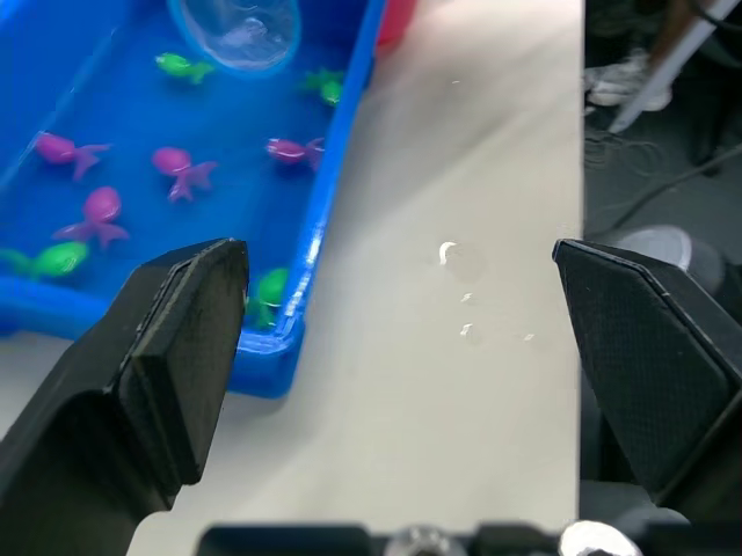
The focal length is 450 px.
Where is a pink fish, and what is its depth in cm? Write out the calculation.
Location: (55, 150)
Endpoints: (38, 152), (95, 163)
Apparent size = √((95 − 38)² + (163 − 152)²) = 58 px
Physical size ≈ 2.9 cm
Depth = focal length × physical size / apparent size = 450 × 2.9 / 58 = 22.5 cm
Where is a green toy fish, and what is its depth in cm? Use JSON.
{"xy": [326, 81], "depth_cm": 30.6}
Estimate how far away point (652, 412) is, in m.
0.069
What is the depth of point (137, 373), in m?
0.057
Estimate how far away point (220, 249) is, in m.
0.083
